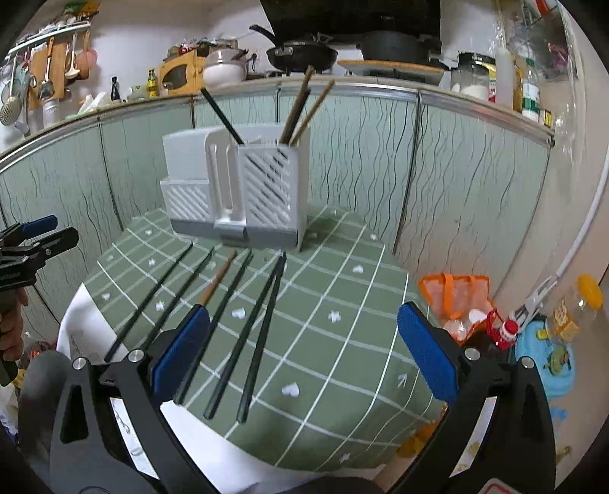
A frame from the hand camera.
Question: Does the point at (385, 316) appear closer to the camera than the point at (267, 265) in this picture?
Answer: yes

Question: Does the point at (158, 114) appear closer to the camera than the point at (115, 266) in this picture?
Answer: no

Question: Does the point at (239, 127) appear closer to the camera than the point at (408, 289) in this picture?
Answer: no

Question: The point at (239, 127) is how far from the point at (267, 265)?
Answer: roughly 22.5 cm

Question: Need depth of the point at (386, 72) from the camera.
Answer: roughly 68.9 cm

